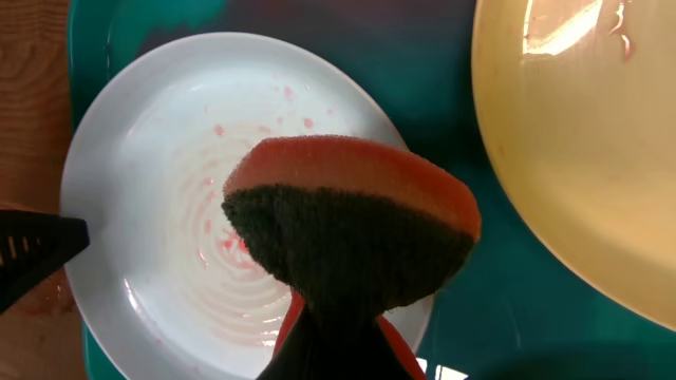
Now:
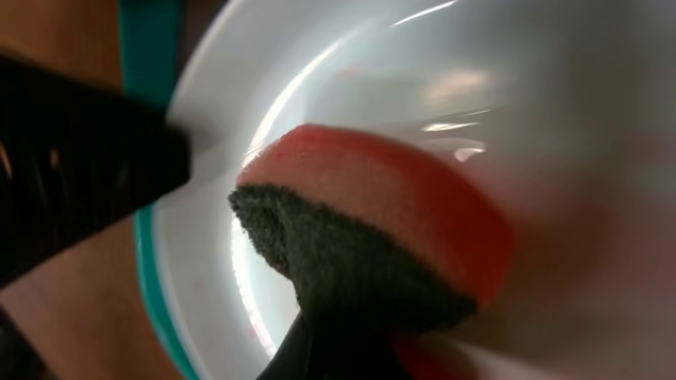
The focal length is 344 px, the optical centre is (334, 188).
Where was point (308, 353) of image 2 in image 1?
on the gripper
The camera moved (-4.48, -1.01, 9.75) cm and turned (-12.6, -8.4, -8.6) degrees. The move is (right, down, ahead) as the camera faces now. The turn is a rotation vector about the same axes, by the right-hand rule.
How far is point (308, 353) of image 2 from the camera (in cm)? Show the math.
Same point in image 1: it moves with the camera, so can't triangulate
Depth by eye: about 6.6 cm
